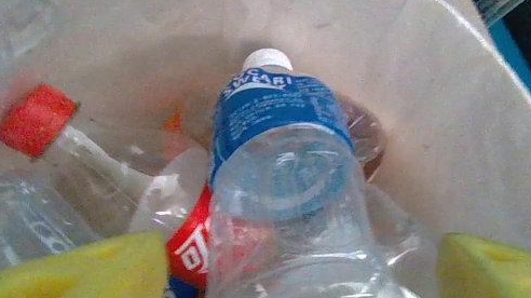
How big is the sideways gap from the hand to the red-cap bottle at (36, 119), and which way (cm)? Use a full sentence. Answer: To be in line with the red-cap bottle at (36, 119), the fingertips should slide 11.1 centimeters to the left.
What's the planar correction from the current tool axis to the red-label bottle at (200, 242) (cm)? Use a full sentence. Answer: In the tool frame, pointing the fingers straight at the red-label bottle at (200, 242) calls for a shift of 4.6 centimeters to the left and 7.5 centimeters down.
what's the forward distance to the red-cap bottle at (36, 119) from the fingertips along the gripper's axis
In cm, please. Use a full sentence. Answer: Counting only the direction the gripper points, the red-cap bottle at (36, 119) is ahead of the jaw tips by 8.1 centimeters.
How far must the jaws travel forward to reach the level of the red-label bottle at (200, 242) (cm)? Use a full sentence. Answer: The gripper's remaining advance to be level with the red-label bottle at (200, 242) is 7.5 centimeters.
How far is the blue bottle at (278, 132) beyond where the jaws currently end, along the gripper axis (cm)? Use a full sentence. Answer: Depth-wise, along the approach, the blue bottle at (278, 132) lies in front of the fingers by 7.1 centimeters.
